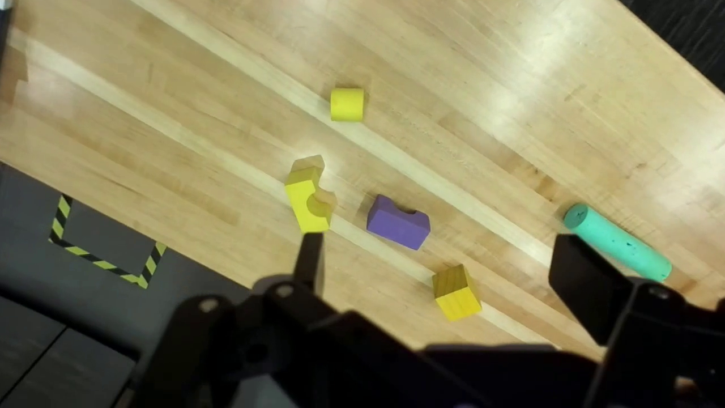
Q1. For the green cylinder located at (623, 244) and the spot at (367, 314), whose distance to the camera is larger?
A1. the spot at (367, 314)

Q2. What's the spatial distance between the spot at (246, 172) and the yellow cube located at (456, 294)?
A2. 32.9 cm

Q3. How far into the scene is the spot at (158, 141), counting from the camera?
A3. 53.5 cm

